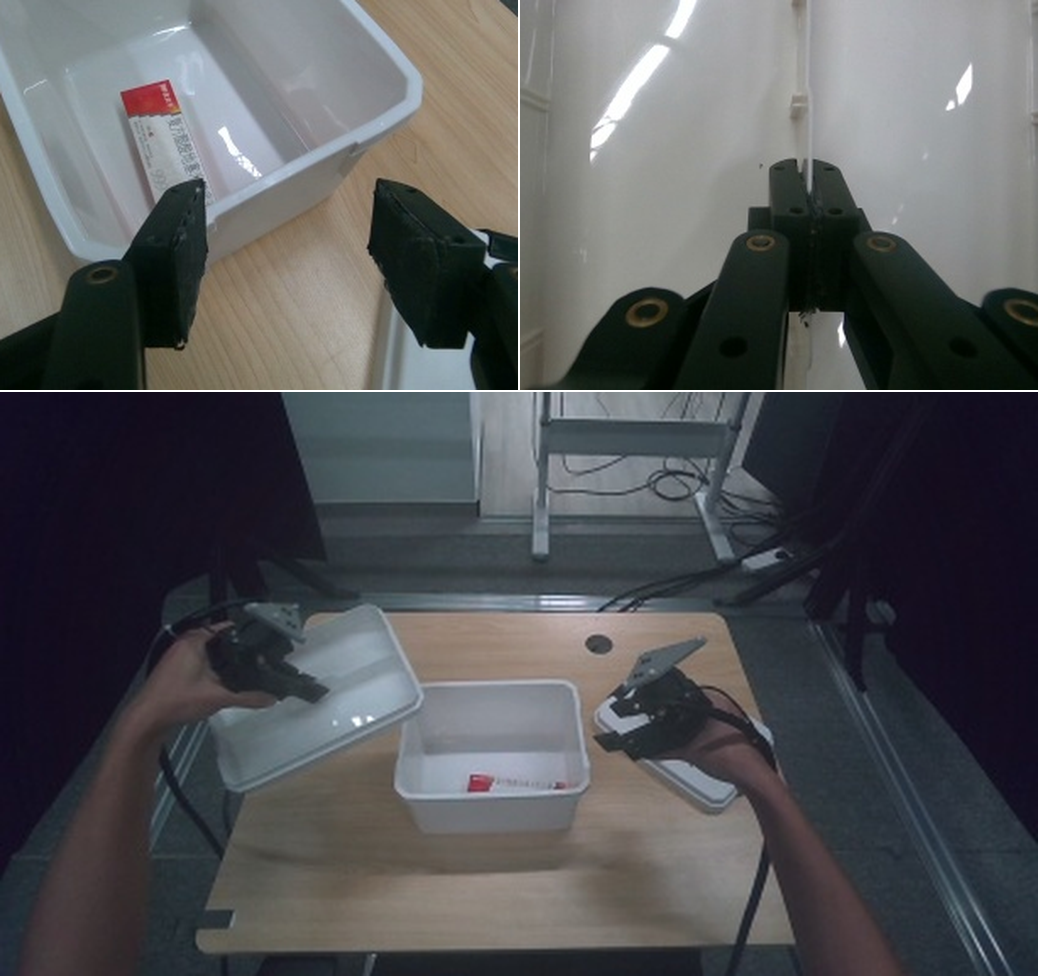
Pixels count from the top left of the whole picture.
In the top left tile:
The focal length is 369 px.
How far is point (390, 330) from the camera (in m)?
0.24
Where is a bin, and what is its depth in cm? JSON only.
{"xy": [398, 92], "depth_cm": 18.9}
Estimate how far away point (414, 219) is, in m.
0.08
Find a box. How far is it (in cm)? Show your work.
Pixel: (167, 139)
Endpoints: (141, 157), (192, 138)
Apparent size = sqrt((192 - 141)**2 + (157 - 138)**2) = 54 px
Physical size ~ 3.9 cm
Depth = focal length * physical size / apparent size = 369 * 3.9 / 54 = 26.6 cm
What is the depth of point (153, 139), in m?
0.27
